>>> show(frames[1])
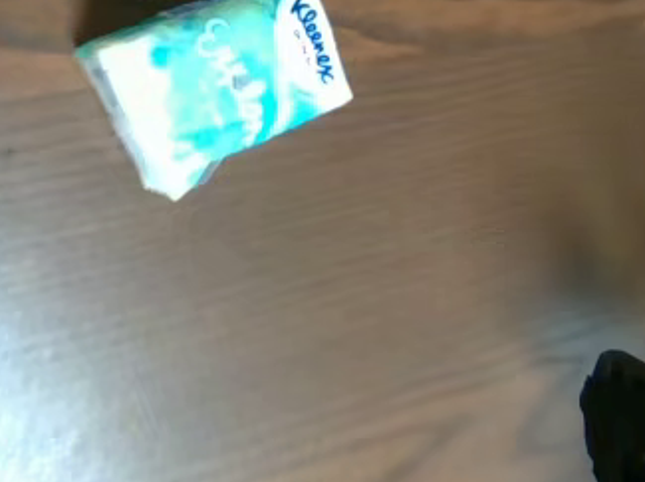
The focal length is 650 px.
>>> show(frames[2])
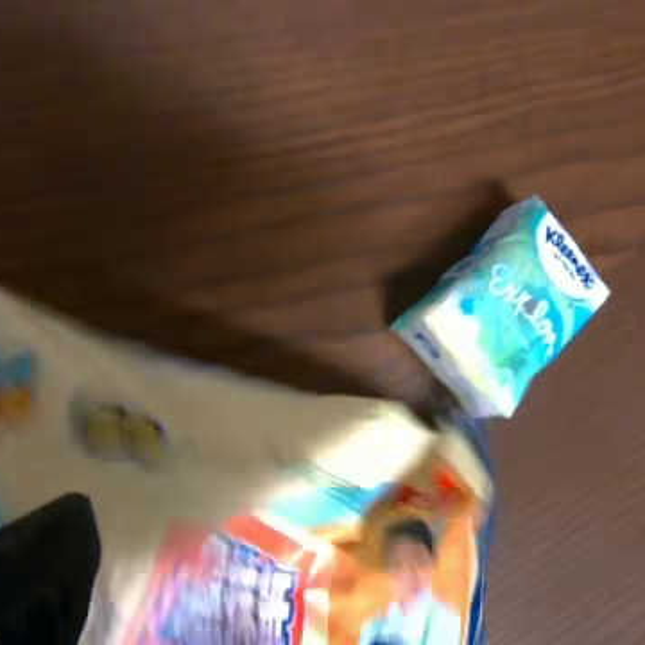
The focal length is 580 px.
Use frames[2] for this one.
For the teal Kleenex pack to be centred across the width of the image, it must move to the left.
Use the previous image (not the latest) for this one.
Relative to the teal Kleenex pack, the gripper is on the right.
